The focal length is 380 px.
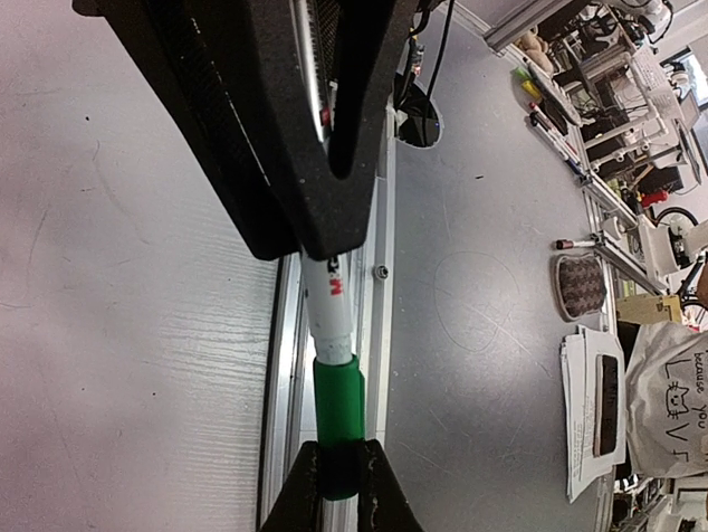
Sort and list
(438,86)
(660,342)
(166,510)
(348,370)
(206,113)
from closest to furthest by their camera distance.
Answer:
(206,113)
(348,370)
(166,510)
(438,86)
(660,342)

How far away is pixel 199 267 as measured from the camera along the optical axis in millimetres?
237

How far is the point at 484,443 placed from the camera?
319mm

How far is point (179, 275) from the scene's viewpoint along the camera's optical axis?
229 millimetres

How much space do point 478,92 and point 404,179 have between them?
0.237 metres

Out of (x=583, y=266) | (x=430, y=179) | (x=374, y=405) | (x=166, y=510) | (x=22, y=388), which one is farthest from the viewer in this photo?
(x=583, y=266)

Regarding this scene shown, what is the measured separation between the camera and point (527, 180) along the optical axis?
0.472m

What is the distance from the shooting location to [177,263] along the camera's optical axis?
22.9cm

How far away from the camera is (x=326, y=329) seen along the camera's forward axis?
0.081 m

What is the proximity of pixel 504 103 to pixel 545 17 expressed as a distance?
0.180 m

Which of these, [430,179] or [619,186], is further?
[619,186]

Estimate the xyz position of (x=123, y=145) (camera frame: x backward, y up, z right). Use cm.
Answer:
(-22.3, 8.4, -16.1)

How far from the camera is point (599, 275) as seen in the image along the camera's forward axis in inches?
19.37

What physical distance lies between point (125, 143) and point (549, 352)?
47.7 centimetres

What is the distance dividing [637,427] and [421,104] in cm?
81.7

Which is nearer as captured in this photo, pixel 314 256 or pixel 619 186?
pixel 314 256

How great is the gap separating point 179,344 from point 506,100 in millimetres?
538

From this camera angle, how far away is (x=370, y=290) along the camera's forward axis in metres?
0.288

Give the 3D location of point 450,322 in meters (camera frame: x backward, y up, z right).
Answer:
(-0.327, -0.050, 0.085)

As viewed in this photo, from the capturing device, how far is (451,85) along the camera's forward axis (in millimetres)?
432

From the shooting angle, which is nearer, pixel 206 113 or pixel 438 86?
pixel 206 113

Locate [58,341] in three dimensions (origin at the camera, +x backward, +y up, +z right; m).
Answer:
(-0.177, -0.046, -0.176)

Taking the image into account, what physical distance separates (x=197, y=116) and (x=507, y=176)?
0.451 meters
